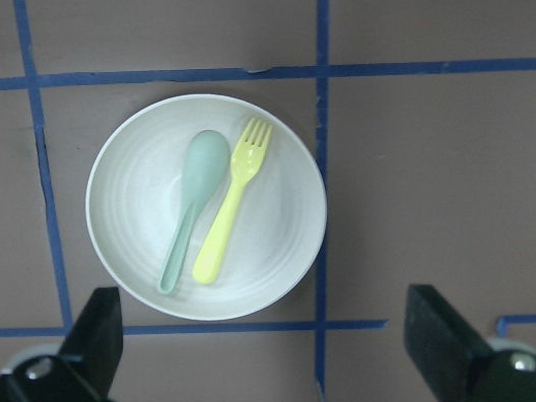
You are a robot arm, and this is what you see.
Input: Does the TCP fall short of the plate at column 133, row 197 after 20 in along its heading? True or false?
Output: False.
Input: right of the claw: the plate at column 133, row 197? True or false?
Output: False.
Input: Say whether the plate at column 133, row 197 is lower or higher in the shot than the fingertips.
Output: Higher.
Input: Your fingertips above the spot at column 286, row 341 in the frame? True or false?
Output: True.
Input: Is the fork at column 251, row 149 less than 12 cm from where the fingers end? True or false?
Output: False.
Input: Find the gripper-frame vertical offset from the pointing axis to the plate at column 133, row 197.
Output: Down by 1.2 in.
